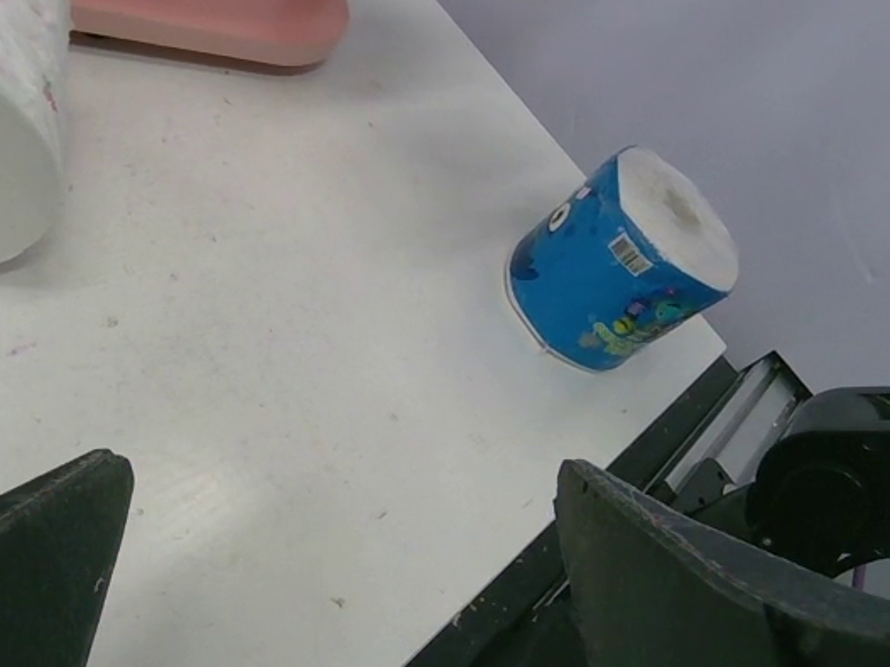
If this photo were flipped vertically, would the placed blue roll at (624, 264) appear on the left or right side of the gripper? Right.
Between the pink board at (250, 16) and the image centre, which has the smaller pixel x-coordinate, the object or the centre? The object.
From the camera's view, to sweep the placed blue roll at (624, 264) away from the gripper, do you sweep to the right? Yes.
Nudging the pink board at (250, 16) so it sits further from the image's vertical centre line means moving it which way, left or right? Left.
